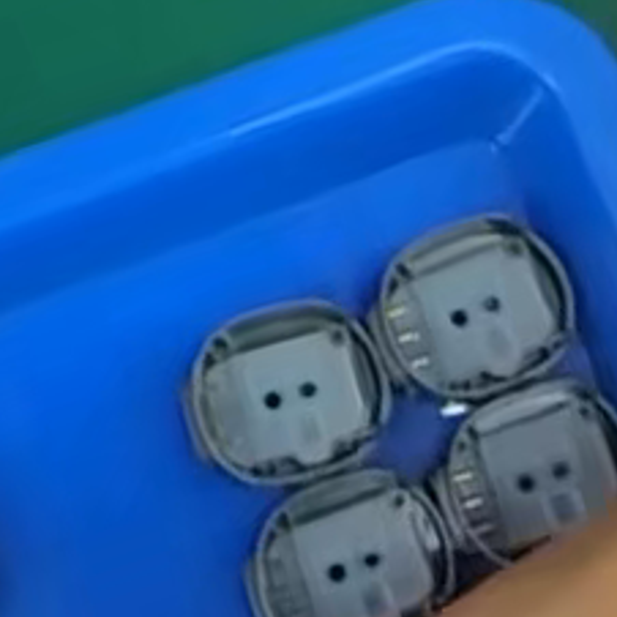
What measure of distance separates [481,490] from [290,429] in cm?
2.9

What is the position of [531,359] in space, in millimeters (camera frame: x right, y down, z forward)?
(33, 7, 235)

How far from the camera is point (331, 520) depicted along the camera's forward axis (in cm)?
23.4

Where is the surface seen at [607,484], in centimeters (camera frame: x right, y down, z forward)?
(4.3, 2.5, 23.3)

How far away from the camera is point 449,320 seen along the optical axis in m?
0.24

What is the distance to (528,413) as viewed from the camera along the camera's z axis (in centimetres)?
23.7

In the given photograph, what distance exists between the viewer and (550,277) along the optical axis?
9.33 inches

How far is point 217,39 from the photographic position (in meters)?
0.30

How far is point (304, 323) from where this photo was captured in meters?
0.24

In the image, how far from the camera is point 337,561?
233 mm

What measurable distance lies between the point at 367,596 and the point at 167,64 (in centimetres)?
11.4

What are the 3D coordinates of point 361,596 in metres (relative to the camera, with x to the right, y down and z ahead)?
(0.008, 0.041, 0.232)

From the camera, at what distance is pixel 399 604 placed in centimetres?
23.1

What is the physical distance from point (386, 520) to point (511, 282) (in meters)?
0.04

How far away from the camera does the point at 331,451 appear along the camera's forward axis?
9.26 inches

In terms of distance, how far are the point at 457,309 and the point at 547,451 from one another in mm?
24
